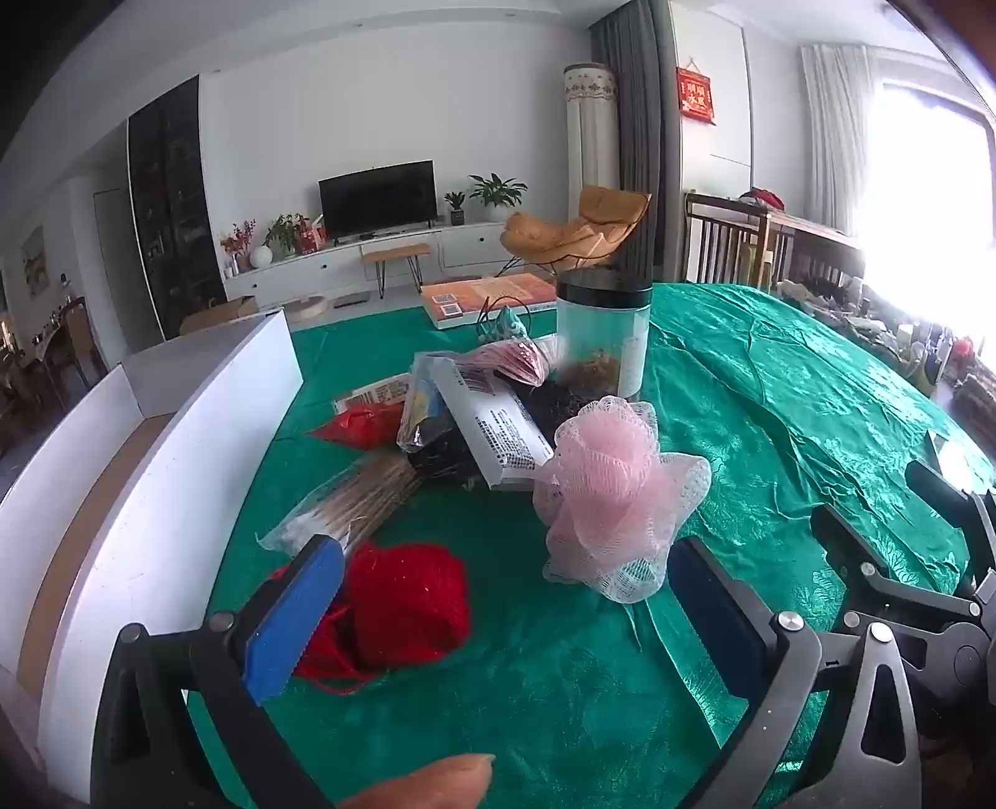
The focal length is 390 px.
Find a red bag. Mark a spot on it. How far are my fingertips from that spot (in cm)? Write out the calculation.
Where the fingertips would meet: pixel (502, 528), depth ≈ 13.1 cm
Red bag: pixel (361, 427), depth ≈ 26.6 cm
Forward = object depth - fingertip depth = 26.6 - 13.1 = 13.5 cm
Right of the fingertips ≈ -10.3 cm
Down from the fingertips ≈ -3.6 cm
Distance = sqrt(forward^2 + right^2 + down^2) = sqrt(13.5^2 + (-10.3)^2 + (-3.6)^2) = 17.4 cm
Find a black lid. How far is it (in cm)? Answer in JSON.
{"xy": [605, 292], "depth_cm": 27.6}
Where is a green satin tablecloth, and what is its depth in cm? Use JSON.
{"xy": [779, 399], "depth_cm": 35.2}
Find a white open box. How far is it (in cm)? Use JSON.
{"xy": [187, 436], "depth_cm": 20.4}
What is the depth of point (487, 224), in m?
2.559
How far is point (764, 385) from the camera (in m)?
0.374
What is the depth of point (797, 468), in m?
0.259
